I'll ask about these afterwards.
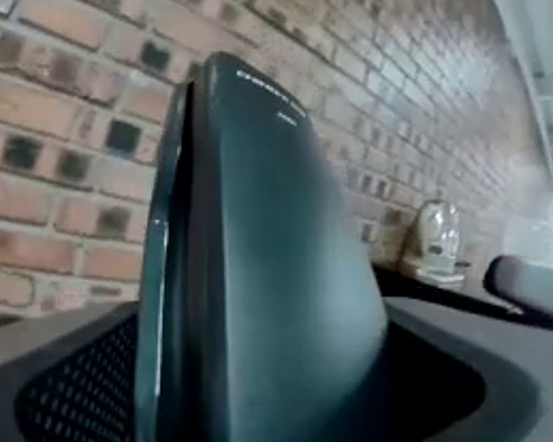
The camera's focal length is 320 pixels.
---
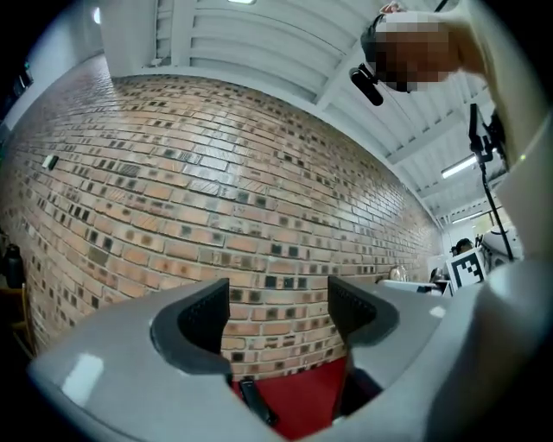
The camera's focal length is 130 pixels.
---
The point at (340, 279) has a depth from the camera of 9.2 centimeters.
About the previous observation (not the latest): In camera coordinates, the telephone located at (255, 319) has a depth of 7.6 centimeters.
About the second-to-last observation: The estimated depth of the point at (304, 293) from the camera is 8.8 centimeters.
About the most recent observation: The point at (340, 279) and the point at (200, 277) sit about 41.2 centimeters from each other.
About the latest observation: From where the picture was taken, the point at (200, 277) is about 35.3 centimeters away.
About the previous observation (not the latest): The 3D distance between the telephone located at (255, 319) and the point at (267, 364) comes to 1.1 centimeters.
